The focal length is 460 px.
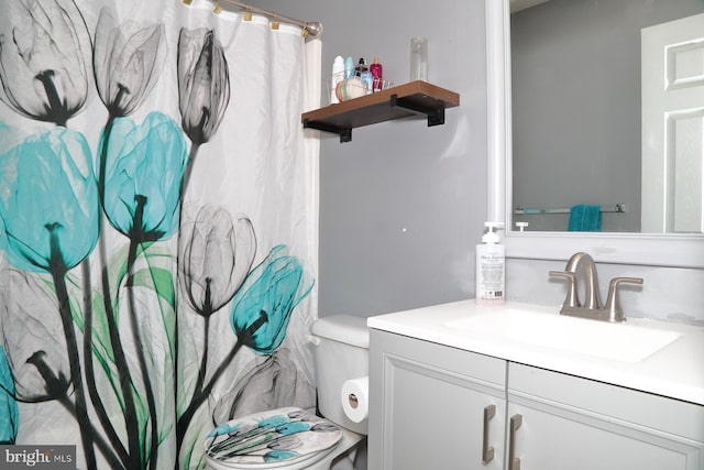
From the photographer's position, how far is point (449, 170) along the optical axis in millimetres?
1463

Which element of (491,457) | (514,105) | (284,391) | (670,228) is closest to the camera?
(491,457)

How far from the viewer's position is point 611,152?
46.1 inches

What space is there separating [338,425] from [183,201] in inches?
36.9

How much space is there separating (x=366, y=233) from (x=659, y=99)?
985mm

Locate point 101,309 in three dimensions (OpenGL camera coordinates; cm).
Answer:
(-79, -24, -146)

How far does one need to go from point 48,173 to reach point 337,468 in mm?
1336

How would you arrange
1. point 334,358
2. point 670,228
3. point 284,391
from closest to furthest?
point 670,228, point 334,358, point 284,391

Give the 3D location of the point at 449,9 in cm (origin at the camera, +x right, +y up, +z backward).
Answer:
(31, 72, -146)

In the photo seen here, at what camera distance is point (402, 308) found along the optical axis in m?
1.61

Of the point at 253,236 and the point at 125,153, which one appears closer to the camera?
the point at 125,153

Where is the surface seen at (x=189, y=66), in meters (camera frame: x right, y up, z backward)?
(-0.57, 0.59, -1.60)

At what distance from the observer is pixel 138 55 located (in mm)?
1500

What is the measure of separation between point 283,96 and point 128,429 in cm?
132

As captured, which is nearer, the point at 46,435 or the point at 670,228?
the point at 670,228

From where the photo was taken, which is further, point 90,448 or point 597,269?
point 90,448

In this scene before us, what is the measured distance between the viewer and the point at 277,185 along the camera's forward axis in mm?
1819

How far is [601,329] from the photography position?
3.50ft

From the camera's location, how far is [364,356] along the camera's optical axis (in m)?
1.47

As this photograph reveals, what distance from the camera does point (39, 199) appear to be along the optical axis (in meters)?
1.36

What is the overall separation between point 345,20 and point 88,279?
1.32m

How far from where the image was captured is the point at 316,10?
1946mm

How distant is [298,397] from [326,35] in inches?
59.1
